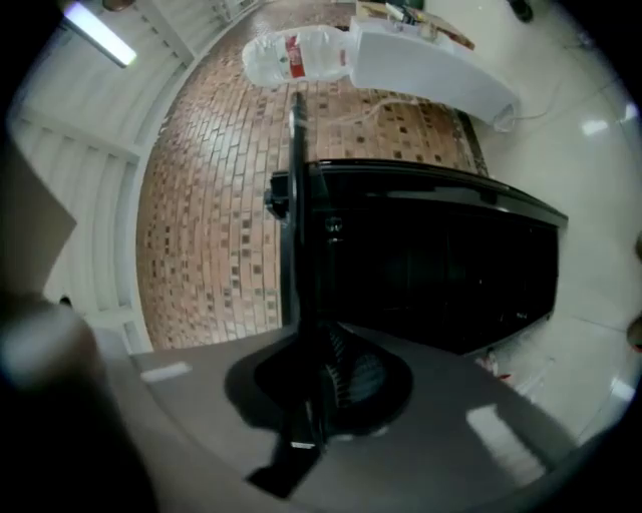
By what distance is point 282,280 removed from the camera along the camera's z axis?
262mm

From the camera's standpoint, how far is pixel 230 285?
0.647 meters

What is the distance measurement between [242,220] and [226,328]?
1.799ft

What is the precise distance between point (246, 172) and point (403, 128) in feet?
2.724

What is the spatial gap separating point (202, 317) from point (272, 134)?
103.2cm

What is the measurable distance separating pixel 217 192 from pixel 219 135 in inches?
15.21

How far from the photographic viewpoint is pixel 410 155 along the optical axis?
599mm

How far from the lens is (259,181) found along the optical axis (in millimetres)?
637

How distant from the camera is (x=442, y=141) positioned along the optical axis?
0.585 meters

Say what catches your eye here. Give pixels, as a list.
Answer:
- shelf [431, 261]

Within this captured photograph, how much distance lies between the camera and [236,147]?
64.4cm

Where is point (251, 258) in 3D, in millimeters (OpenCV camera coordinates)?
(-318, 27, 640)

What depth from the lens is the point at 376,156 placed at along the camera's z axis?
23.90 inches

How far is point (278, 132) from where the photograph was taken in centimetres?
63.2

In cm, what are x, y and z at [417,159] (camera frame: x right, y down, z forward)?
(46.4, -44.8, 59.7)
